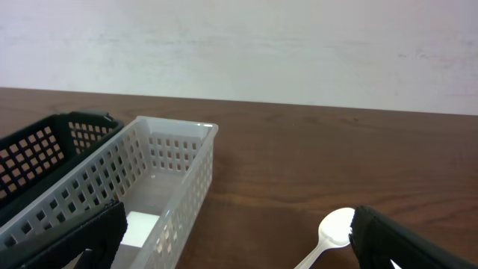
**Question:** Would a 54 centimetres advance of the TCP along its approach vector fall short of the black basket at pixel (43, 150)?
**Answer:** no

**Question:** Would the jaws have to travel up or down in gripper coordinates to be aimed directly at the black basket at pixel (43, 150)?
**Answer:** down

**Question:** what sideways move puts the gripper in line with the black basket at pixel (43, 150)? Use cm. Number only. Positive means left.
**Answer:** 28.0

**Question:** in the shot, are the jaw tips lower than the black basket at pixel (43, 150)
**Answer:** yes

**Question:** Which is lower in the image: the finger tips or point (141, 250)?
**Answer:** point (141, 250)

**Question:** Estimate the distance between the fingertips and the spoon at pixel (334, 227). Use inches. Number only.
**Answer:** 9.2

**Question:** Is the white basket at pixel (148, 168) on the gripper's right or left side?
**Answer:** left

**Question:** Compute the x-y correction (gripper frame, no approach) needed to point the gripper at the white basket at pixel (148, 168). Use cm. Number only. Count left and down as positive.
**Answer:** 14.2, 13.8

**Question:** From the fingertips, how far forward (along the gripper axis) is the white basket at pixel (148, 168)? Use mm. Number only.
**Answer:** 252

